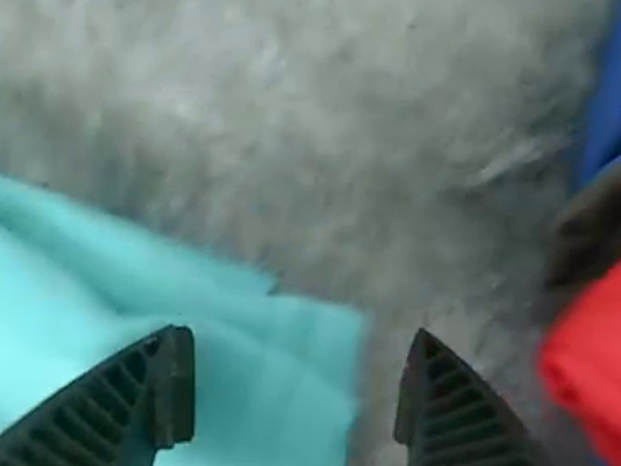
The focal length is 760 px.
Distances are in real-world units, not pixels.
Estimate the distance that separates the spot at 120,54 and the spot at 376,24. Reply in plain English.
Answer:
Best guess: 57 millimetres.
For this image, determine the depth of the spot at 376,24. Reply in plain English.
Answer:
Its depth is about 170 millimetres.
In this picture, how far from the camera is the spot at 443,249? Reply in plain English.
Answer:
180 millimetres from the camera.
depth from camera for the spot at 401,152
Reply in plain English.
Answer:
It's roughly 175 millimetres from the lens.
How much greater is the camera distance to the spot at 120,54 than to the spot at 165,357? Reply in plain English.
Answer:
By about 40 millimetres.
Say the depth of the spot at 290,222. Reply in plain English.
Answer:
172 millimetres, roughly.
